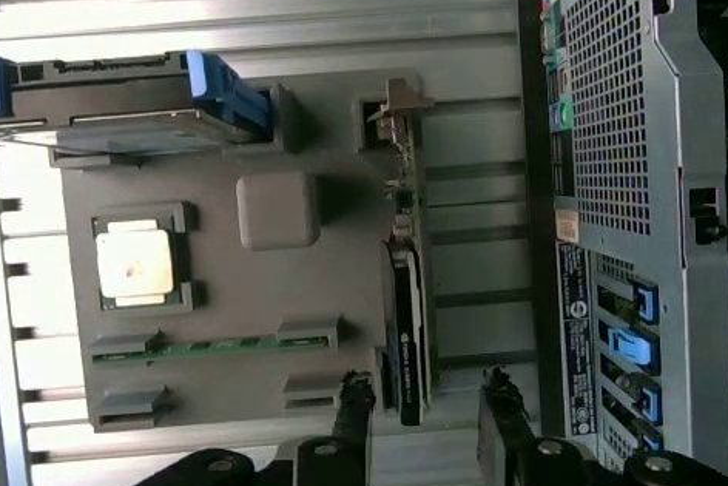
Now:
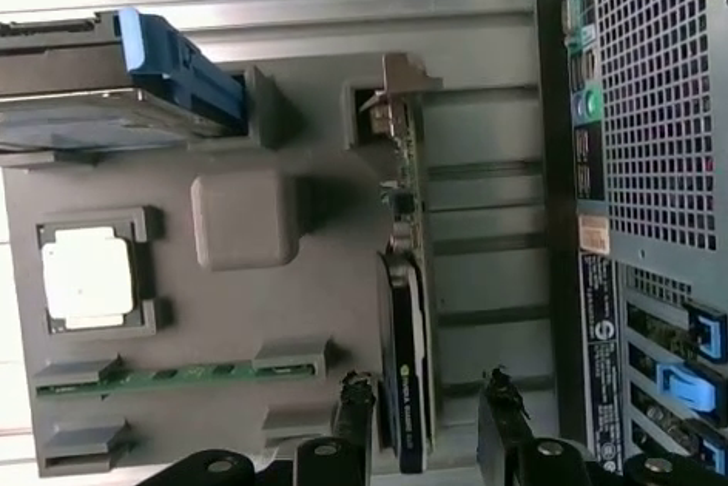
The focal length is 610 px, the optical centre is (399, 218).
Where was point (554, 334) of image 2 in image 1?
[535, 313]
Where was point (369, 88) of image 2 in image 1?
[375, 102]
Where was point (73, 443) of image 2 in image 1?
[122, 404]
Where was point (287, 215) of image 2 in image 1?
[311, 207]
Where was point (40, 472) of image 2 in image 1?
[95, 429]
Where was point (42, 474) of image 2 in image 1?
[96, 430]
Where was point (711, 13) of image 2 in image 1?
[645, 47]
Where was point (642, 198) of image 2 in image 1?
[601, 194]
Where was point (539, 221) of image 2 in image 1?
[522, 214]
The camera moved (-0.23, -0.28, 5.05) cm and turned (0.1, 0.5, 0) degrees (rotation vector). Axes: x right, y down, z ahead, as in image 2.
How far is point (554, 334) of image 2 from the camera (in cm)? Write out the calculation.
Match in image 1: (535, 313)
Lens distortion: small
Corrected for the turn = (535, 313) rotated by (-0.1, -0.5, 0) degrees = (529, 314)
Disparity in x = 529 - 554 = -25 px
Pixels from centre = 529 - 399 = 130 px
Depth = (focal length * move right - pixels from centre * move ahead) / disparity = (610 * (-0.23) - 130 * 5.05) / (-25) = (-140.3 - 656.5) / (-25) = -796.8 / (-25) = 31.9 cm
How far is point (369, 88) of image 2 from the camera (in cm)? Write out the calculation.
Match in image 1: (375, 102)
Lens distortion: small
Corrected for the turn = (375, 102) rotated by (-0.1, -0.5, 0) degrees = (370, 103)
Disparity in y = 103 - 88 = 15 px
Pixels from centre = 103 - 218 = -115 px
Depth = (focal length * move down - pixels from centre * move ahead) / disparity = (610 * (-0.28) - (-115) * 5.05) / 15 = (-170.8 - (-580.75)) / 15 = 409.95 / 15 = 27.3 cm
